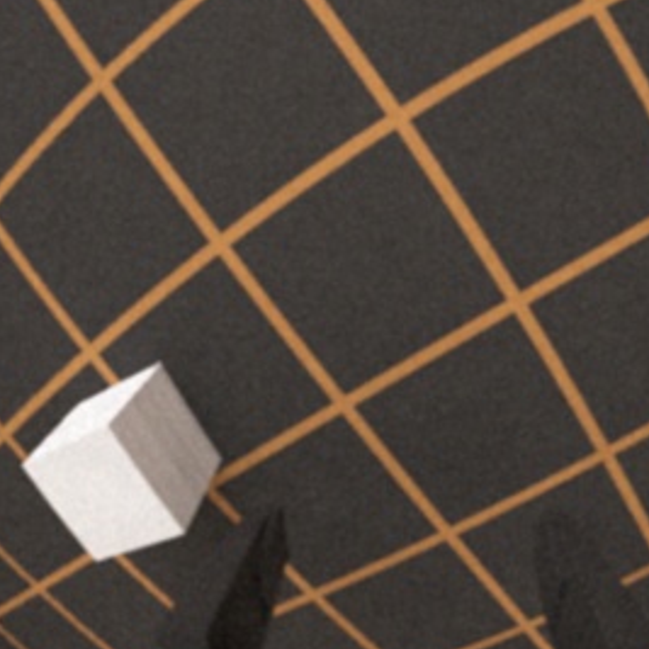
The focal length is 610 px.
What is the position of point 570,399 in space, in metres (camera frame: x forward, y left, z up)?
(0.150, -0.065, -0.020)

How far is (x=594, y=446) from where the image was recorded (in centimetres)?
15.4

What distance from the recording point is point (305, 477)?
0.172m

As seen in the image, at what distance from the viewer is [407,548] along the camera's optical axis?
176 mm

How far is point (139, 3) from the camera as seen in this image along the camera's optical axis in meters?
0.132

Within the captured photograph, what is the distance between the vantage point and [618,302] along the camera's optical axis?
0.139 meters

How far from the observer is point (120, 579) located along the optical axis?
20.3 cm

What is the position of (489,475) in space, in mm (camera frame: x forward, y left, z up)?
(162, -46, -42)

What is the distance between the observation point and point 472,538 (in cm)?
17.1

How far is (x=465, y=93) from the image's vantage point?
0.128 m
